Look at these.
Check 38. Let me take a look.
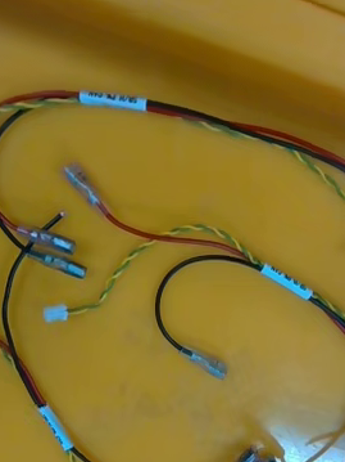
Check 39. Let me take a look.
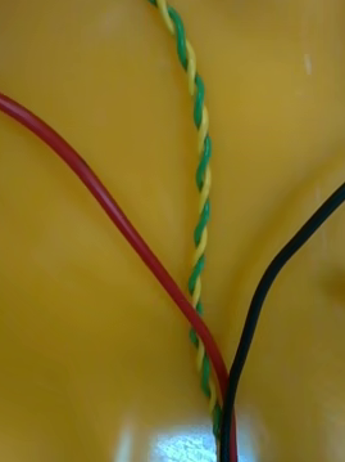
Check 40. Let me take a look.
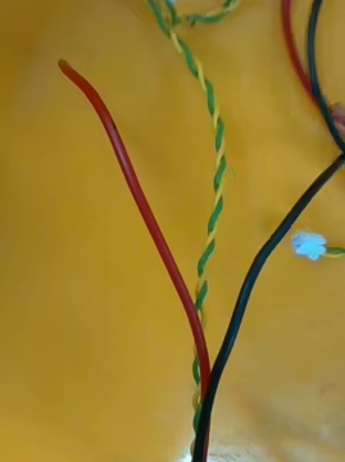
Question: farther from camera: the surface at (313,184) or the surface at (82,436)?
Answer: The surface at (82,436).

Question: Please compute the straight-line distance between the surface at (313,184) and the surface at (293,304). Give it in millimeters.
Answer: 32 mm.

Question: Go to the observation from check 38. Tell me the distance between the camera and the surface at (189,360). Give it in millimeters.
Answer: 211 mm.

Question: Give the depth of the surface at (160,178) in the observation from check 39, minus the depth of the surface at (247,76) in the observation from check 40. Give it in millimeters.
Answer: -40 mm.

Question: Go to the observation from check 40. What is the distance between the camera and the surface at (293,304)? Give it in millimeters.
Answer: 132 mm.

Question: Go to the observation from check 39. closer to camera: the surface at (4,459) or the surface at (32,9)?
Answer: The surface at (32,9).

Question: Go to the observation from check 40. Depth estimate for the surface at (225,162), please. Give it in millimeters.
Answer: 122 mm.

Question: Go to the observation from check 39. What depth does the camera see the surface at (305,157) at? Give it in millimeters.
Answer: 75 mm.

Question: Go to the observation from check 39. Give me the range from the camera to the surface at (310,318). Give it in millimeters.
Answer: 82 mm.

